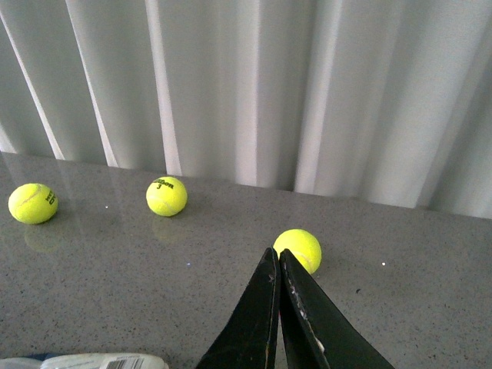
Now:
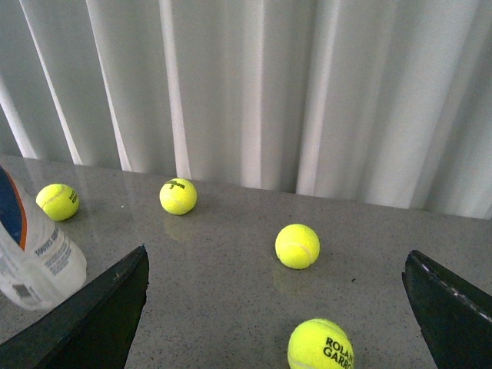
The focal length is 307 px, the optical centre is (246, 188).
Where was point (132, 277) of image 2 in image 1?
on the gripper
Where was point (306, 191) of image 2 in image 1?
[305, 188]
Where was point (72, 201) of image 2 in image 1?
[49, 202]
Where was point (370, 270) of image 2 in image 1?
[376, 279]
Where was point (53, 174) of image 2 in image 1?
[32, 170]
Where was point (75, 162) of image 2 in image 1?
[57, 157]
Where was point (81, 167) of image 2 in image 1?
[64, 163]
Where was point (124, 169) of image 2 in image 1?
[109, 165]
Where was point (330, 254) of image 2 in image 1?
[332, 260]
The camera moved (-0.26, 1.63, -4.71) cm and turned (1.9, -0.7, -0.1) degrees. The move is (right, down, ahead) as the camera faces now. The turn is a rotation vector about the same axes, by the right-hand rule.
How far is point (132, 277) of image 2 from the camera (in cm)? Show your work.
In image 1: it moves with the camera, so can't triangulate
Depth ≈ 8.6 cm
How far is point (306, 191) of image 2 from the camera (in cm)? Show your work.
In image 1: (305, 188)
Lens distortion: small
Corrected for the turn = (305, 188) rotated by (-1.9, 0.7, 0.1) degrees = (309, 198)
Shift in y = 198 - 191 = 7 px, too small to triangulate
Depth ≈ 66.9 cm
